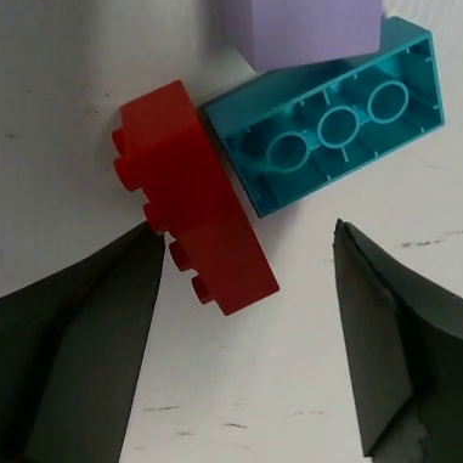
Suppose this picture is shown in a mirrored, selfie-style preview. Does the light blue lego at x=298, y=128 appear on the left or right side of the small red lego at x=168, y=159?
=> left
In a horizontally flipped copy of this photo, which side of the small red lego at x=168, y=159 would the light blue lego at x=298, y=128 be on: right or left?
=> left
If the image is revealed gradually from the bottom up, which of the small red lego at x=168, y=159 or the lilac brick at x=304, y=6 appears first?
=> the small red lego
